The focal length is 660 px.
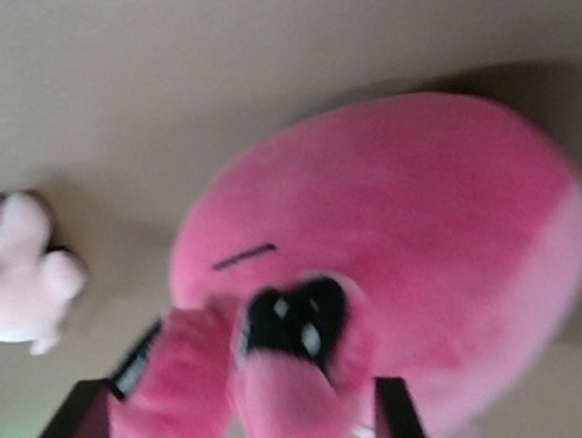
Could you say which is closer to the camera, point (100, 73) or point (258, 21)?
point (258, 21)

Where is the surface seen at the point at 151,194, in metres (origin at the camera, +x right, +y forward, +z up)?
(-0.097, 0.458, 0.018)

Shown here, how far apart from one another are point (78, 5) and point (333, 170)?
25.7cm

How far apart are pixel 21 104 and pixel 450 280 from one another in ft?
1.264

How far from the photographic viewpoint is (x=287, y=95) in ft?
1.176

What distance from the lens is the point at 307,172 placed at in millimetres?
230

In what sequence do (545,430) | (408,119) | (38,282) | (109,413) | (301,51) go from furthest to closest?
(38,282)
(545,430)
(301,51)
(408,119)
(109,413)

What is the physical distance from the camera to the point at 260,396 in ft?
0.555

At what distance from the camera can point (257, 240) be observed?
0.218 metres

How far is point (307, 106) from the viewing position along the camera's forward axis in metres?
0.355

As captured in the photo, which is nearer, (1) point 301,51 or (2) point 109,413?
(2) point 109,413

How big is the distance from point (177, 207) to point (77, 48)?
12.5 cm

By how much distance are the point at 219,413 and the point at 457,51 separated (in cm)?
19.9

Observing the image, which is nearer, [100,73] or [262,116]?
[262,116]

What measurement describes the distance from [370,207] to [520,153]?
6.7cm

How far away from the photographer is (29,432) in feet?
2.556

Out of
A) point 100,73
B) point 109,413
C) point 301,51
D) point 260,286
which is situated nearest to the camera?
point 109,413

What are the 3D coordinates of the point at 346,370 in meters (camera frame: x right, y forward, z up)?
(0.015, 0.175, -0.039)

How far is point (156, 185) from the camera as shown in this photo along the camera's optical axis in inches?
17.73

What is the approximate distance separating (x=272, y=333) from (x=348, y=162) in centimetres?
7.8

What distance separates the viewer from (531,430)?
1.291 feet

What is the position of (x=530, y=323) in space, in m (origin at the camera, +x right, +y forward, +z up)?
(0.081, 0.227, -0.035)

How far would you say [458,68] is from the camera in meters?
0.303
